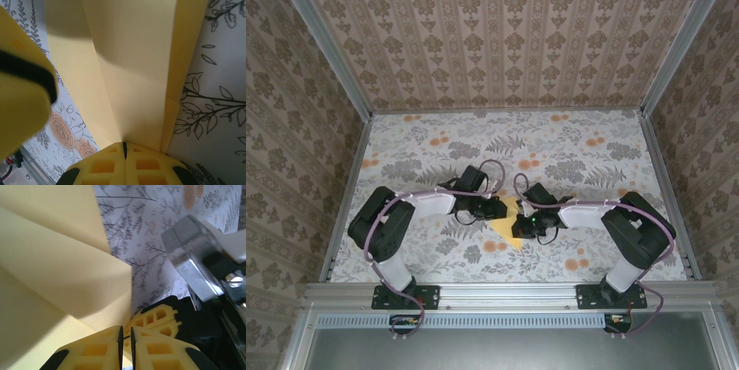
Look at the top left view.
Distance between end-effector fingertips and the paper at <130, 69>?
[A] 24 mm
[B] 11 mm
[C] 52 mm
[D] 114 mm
C

